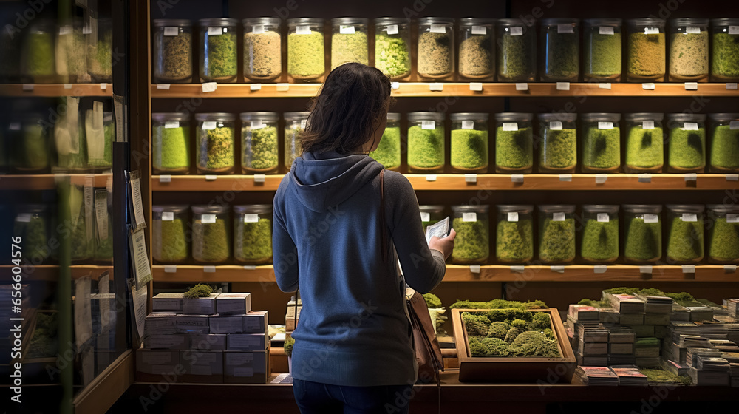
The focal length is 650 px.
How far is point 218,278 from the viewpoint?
2984 millimetres

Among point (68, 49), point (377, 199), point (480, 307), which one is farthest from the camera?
point (480, 307)

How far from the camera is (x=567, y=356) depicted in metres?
2.47

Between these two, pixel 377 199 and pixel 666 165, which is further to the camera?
pixel 666 165

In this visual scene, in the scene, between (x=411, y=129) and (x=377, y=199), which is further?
(x=411, y=129)

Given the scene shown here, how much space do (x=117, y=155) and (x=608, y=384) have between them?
1999mm

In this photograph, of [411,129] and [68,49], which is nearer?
[68,49]

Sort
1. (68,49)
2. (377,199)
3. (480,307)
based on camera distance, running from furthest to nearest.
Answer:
(480,307)
(68,49)
(377,199)

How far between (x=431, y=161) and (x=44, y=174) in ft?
5.59

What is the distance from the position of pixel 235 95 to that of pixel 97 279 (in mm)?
1192

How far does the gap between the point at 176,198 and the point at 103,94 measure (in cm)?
129

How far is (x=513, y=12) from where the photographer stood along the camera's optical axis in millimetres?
3309

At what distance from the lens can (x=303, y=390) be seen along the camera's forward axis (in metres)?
1.47

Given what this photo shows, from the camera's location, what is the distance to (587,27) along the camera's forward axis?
2992 millimetres

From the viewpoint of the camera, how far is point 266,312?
2576 millimetres

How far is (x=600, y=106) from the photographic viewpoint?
337 centimetres

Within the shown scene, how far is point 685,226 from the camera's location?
3035 millimetres

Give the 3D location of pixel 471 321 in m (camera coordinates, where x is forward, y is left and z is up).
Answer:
(2.67, -0.42, -0.47)

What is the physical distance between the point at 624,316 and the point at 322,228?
69.3 inches

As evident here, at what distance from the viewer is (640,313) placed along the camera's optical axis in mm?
2725

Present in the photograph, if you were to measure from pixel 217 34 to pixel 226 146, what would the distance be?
0.50 m

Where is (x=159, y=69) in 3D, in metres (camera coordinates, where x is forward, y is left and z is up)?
(2.95, 0.95, 0.62)

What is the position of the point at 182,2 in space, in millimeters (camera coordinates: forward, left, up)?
(3322, 949, 1039)
